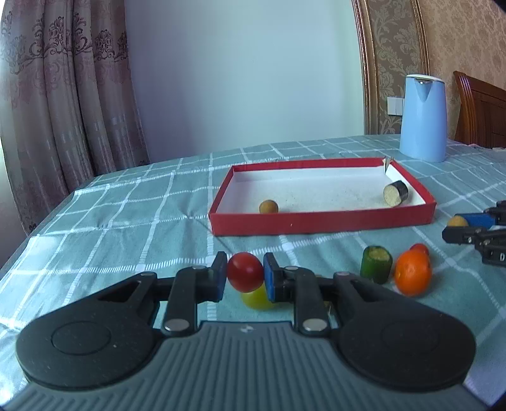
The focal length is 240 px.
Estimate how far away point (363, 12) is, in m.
0.743
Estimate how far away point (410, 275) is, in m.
0.162
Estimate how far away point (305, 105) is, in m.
1.111
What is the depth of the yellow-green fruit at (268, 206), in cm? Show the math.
Actual size: about 2.6 cm
Endpoints: (259, 206), (278, 206)
Size in the image = 278 - 259 = 19 px
Depth = focal length * actual size / size in the image = 240 * 2.6 / 19 = 32.8 cm
